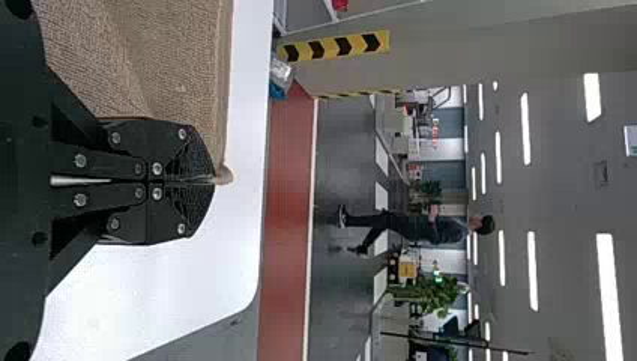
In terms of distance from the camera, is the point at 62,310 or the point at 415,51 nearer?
the point at 62,310

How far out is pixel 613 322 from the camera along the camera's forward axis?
9.853ft

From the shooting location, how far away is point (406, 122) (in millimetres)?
7929

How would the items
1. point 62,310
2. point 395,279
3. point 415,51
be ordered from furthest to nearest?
point 395,279 → point 415,51 → point 62,310

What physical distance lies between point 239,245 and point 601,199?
4.046 m

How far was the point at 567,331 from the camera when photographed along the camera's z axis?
4061 mm

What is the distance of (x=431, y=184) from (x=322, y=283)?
11.996 meters

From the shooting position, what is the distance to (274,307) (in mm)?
2294

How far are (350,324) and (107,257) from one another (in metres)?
4.747

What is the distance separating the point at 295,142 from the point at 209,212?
2334 millimetres

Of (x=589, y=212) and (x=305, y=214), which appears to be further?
(x=589, y=212)

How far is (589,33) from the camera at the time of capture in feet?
6.251

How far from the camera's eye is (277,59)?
83.93 inches

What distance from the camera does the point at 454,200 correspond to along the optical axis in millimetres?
13968

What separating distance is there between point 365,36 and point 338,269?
9.079 ft

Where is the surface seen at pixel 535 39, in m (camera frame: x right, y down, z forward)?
(1.301, -0.854, 1.981)

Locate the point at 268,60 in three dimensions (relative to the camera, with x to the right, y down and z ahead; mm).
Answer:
(-86, -184, 508)

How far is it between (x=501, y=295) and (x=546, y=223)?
11.995 ft

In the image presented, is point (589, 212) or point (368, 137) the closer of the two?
point (589, 212)

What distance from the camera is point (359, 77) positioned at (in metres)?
2.565

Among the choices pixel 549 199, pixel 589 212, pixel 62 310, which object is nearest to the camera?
pixel 62 310

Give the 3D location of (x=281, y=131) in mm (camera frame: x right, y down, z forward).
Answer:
(-312, -355, 2441)

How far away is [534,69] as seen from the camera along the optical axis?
2.326 metres
